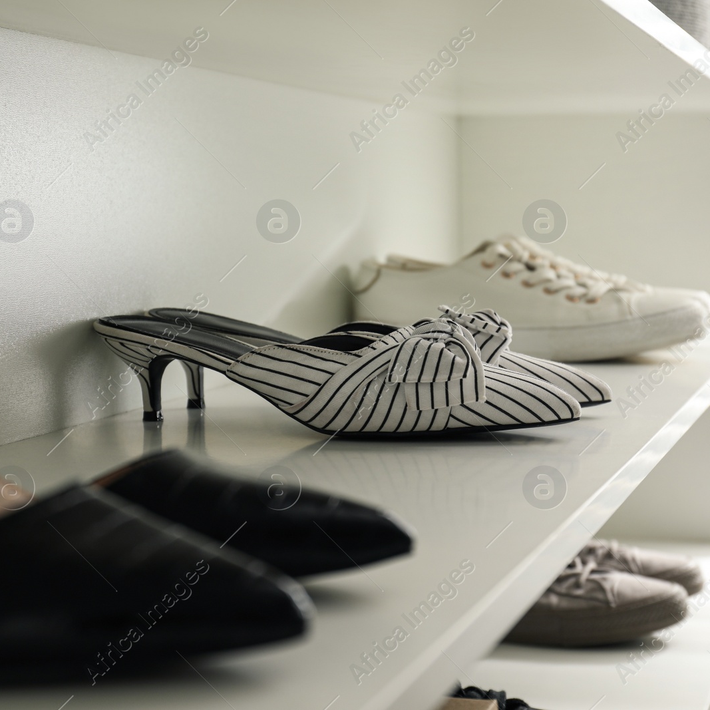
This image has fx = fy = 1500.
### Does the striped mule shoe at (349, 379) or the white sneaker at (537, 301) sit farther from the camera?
white sneaker

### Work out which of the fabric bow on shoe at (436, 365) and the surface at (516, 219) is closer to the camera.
fabric bow on shoe at (436, 365)

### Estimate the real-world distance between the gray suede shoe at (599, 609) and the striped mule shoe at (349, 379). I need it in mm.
436

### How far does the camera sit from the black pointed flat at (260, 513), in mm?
563

